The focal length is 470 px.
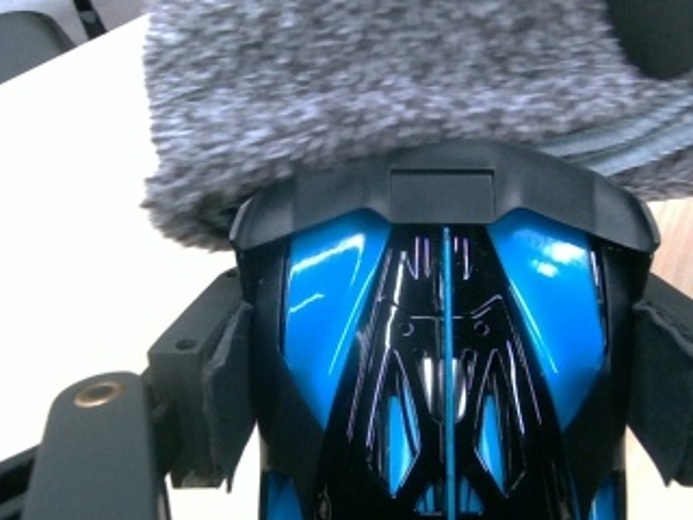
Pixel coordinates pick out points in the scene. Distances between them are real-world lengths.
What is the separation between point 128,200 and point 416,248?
0.743ft

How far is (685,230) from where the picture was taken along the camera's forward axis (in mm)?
233

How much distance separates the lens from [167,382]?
6.7 centimetres

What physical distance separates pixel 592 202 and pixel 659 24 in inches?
1.67

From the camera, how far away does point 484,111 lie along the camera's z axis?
8.9 centimetres

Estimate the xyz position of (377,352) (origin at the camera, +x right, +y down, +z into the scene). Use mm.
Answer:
(5, 14, 70)

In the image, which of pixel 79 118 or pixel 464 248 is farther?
pixel 79 118

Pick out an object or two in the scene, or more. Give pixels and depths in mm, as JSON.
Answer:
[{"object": "fluffy grey cloth", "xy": [414, 89], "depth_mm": 91}]

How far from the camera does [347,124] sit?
0.276 ft

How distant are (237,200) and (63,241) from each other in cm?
18.6

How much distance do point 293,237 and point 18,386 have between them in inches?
7.41

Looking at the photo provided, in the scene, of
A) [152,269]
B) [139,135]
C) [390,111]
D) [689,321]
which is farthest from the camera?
[139,135]

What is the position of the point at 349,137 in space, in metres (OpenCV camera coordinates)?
(0.001, -0.021, 0.083)

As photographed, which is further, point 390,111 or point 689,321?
point 390,111

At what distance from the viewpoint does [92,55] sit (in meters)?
0.34

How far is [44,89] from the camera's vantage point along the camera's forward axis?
12.48 inches

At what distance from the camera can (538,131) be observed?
0.298 ft

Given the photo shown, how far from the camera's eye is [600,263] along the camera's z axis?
0.07m
